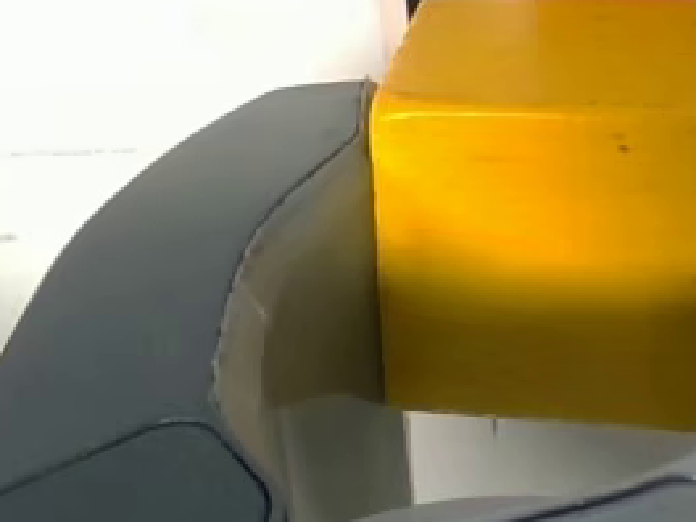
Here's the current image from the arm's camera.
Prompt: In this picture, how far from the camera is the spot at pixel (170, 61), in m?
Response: around 0.217 meters

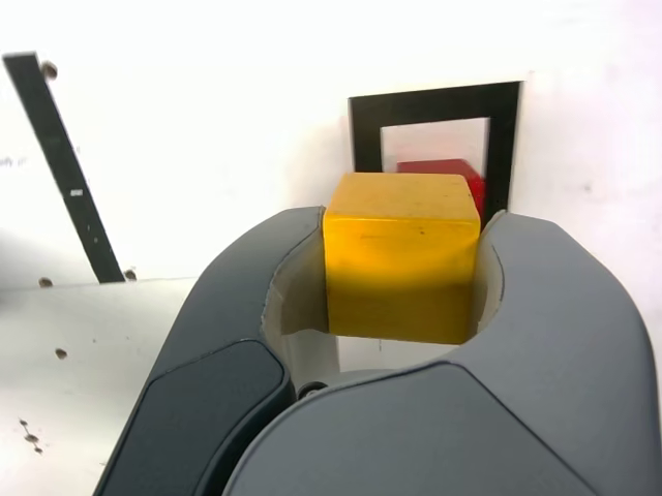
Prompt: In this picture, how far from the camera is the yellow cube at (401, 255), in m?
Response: around 0.104 meters

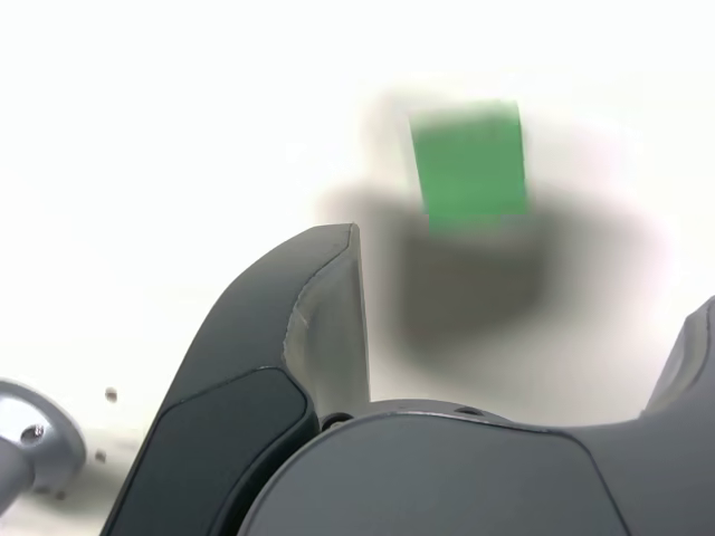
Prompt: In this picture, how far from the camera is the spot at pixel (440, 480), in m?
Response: around 0.053 meters

